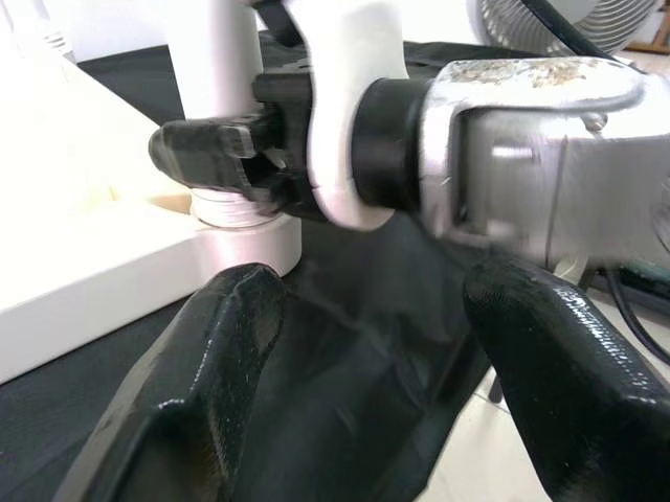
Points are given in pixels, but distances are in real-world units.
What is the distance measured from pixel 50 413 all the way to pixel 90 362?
0.080ft

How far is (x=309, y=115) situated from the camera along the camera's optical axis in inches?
4.87

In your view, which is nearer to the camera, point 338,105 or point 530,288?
point 530,288

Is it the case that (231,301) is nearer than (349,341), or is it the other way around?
(231,301)

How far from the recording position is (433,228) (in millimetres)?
119

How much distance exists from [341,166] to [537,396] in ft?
0.247

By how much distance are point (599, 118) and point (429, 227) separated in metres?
0.047

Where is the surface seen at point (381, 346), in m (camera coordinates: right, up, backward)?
(0.019, -0.043, -0.191)

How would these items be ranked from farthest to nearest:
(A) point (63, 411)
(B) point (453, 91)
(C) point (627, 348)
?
1. (A) point (63, 411)
2. (B) point (453, 91)
3. (C) point (627, 348)

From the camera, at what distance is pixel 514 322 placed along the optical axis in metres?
0.077

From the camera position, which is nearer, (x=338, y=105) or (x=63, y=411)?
(x=338, y=105)

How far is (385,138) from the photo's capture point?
0.112 metres

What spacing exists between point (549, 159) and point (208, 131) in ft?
0.317

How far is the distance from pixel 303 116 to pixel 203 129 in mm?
33

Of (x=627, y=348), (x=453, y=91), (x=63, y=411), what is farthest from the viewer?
(x=63, y=411)

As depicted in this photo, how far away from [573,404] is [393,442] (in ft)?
0.361

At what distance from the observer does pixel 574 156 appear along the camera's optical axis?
97mm

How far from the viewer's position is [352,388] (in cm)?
17.4

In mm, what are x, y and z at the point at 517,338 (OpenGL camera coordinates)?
(32, -16, -76)

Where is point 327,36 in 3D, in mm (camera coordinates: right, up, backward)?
(-3, 57, -113)

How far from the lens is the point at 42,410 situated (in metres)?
0.164

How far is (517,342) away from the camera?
0.249 ft

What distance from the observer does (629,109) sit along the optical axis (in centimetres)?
9.5
